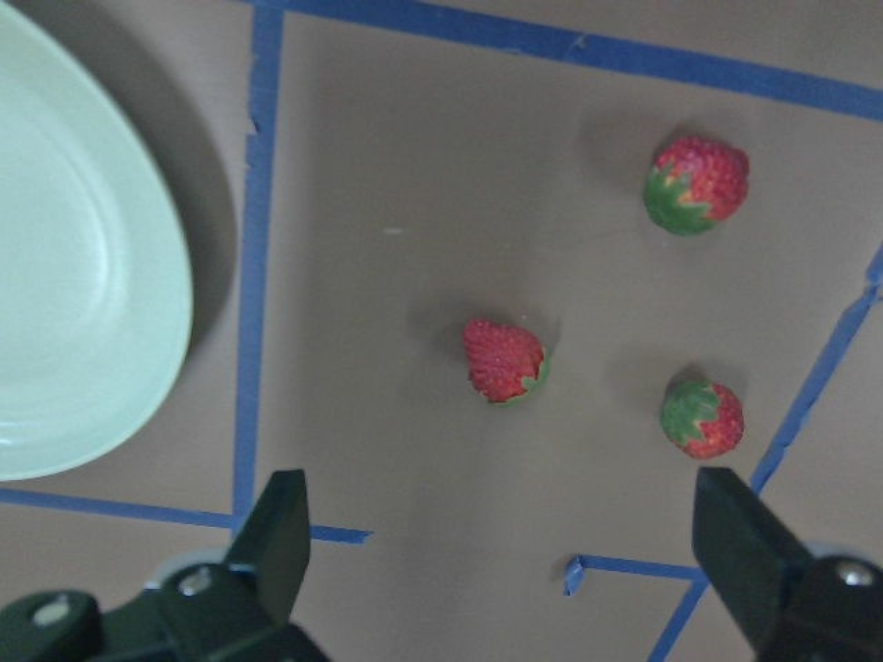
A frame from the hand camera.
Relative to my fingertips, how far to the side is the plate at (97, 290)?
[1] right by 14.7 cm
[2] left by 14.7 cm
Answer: 2
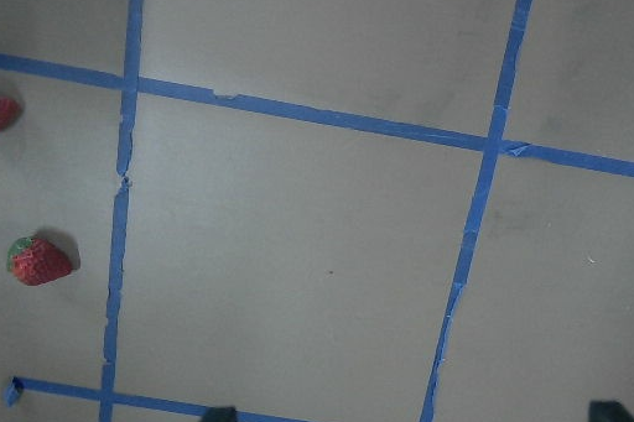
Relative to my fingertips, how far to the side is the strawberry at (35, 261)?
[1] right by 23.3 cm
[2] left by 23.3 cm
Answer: 2
